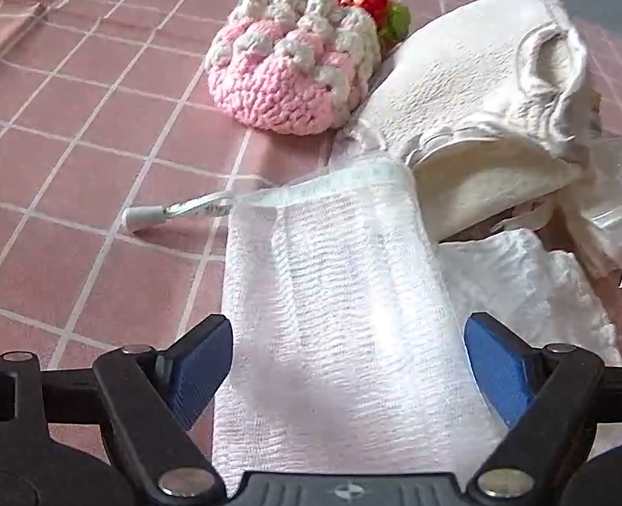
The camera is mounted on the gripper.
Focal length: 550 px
Q: How long would a straight line from point <479, 18> to point <519, 23> be (cm)?
A: approx 2.5 centimeters
Q: Point <463, 199> vs point <343, 218>: is the first one nearer the camera? Return a boolean.
A: False
Q: Pick the farther one: point <273, 163> or point <519, 23>.
A: I'd go with point <273, 163>.
Q: i need the depth for point <188, 464>
(in cm)
A: 6.5 centimeters from the camera.
Q: Okay, point <479, 18> versus point <417, 426>: which one's closer to the camera?
A: Point <417, 426>, it seems.
